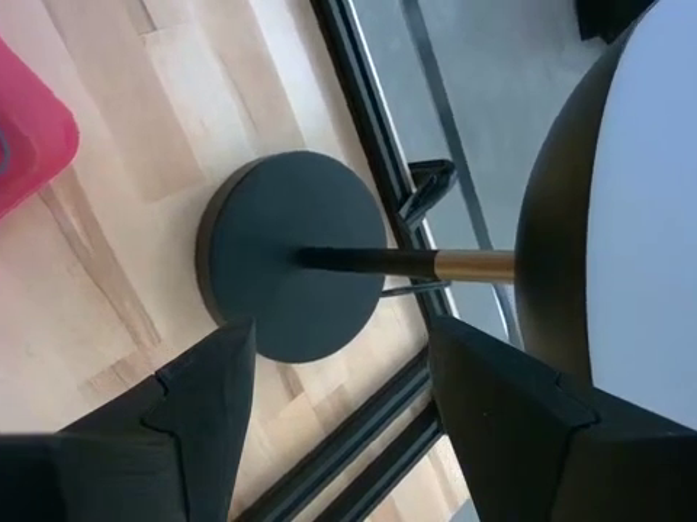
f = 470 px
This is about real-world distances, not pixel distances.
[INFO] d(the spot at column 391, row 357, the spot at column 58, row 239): 0.283 metres
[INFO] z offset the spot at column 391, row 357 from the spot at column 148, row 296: 0.134 metres
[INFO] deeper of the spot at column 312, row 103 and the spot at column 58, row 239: the spot at column 312, row 103
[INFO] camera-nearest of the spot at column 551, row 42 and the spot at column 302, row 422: the spot at column 302, row 422
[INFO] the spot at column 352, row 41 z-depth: 0.369 metres
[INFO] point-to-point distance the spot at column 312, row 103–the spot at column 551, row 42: 2.194 metres
